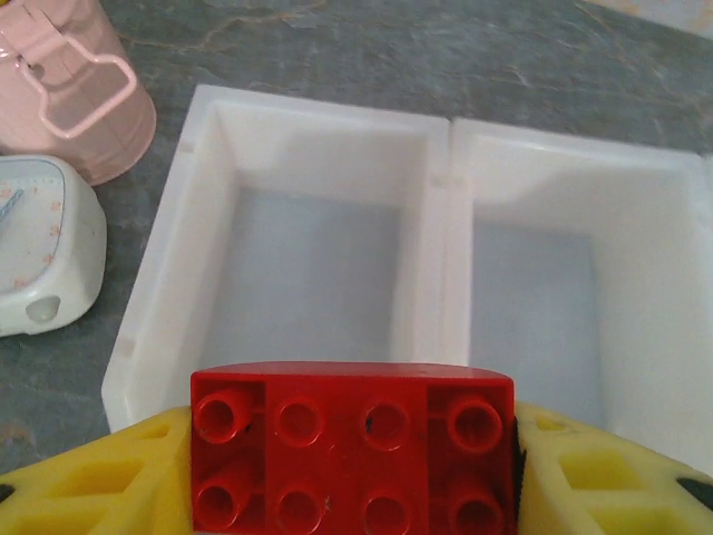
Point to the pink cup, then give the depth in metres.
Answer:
(67,89), 0.201 metres

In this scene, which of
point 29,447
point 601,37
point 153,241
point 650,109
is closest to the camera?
point 153,241

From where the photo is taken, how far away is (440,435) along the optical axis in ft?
0.242

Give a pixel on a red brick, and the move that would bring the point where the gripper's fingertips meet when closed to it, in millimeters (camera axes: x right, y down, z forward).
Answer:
(352, 446), offset (-1, -6, -22)

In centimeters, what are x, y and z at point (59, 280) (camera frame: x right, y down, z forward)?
(-13.7, 0.6, 20.4)

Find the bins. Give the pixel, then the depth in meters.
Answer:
(437,195), 0.192 meters

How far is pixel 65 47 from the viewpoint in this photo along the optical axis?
7.46 inches

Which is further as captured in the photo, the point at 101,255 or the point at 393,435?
the point at 101,255

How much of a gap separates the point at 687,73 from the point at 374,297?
0.306m

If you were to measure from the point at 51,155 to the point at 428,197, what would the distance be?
8.04 inches

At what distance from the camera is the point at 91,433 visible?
22.1 centimetres

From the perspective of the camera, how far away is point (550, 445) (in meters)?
0.070

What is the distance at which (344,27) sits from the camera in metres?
0.326

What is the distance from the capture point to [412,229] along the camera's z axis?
0.229 metres

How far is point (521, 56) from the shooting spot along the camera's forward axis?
0.328 m

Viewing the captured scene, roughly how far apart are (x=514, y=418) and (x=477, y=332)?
7.09 inches

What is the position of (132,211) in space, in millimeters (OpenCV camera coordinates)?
(-133, -35, 265)

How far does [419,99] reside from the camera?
1.007 feet

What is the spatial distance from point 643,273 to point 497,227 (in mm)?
82

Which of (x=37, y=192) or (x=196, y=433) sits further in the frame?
(x=37, y=192)
